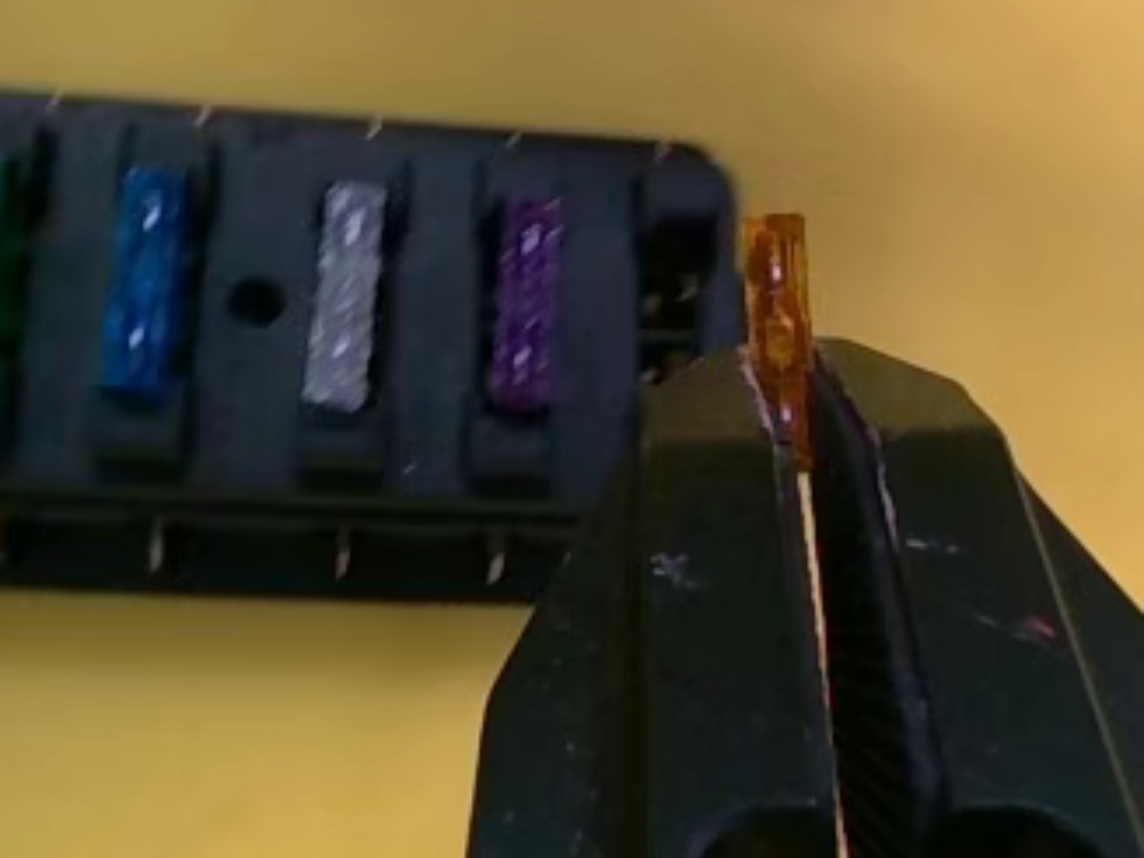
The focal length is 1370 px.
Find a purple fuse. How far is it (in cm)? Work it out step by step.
Location: (533, 222)
Endpoints: (517, 412), (531, 202)
Span in the image = sqrt((531 - 517)**2 + (412 - 202)**2) = 210 px
True span ~ 2.0 cm
Depth = focal length * true span / span in the image = 1370 * 2.0 / 210 = 13.0 cm
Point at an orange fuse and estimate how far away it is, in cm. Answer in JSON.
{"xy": [781, 341], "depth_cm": 9.6}
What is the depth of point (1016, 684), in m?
0.06
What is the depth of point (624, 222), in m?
0.14
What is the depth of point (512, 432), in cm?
12.6
